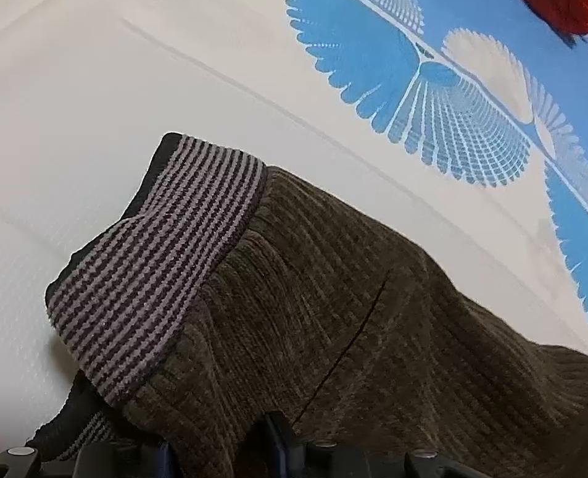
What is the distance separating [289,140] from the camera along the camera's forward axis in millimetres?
319

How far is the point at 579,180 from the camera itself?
54.2cm

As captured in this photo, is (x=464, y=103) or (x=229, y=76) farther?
(x=464, y=103)

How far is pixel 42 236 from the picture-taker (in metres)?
0.22

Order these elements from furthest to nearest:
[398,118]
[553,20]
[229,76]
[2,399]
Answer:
1. [553,20]
2. [398,118]
3. [229,76]
4. [2,399]

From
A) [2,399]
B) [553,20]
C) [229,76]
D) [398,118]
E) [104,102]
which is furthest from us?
[553,20]

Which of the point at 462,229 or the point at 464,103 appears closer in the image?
the point at 462,229

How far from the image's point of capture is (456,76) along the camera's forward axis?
1.554 feet

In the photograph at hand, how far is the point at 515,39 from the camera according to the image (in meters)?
0.64

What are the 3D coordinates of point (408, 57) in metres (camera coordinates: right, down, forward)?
(0.121, -0.189, 0.442)

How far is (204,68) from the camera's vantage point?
313 millimetres

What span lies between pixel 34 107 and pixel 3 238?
90 millimetres

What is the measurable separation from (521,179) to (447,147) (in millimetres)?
114

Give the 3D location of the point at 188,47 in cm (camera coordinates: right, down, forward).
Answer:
(-7.2, -14.4, 31.6)

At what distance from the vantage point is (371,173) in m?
0.34

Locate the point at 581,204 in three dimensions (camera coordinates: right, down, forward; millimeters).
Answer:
(375, -61, 516)

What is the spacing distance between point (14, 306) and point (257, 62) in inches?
9.70

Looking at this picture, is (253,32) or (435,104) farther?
(435,104)

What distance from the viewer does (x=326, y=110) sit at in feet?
1.15

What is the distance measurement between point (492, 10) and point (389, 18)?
318mm

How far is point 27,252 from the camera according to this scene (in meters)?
0.21

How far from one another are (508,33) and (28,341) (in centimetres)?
75.7

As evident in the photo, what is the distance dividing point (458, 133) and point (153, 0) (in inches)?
11.67
